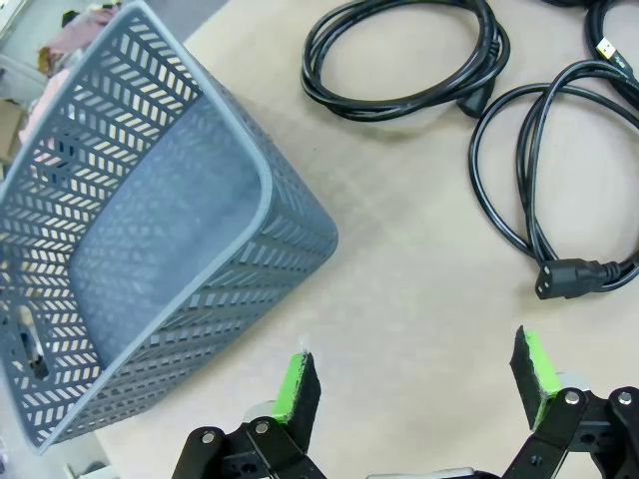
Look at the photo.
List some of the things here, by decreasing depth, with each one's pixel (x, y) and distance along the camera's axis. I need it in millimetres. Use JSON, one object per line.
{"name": "pink cloth", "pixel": [85, 28], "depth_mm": 1713}
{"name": "pink cloth", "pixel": [55, 83], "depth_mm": 1552}
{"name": "blue plastic basket", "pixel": [148, 222], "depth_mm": 313}
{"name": "black power cable", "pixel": [472, 86], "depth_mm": 213}
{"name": "black power cable", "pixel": [557, 277], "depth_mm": 182}

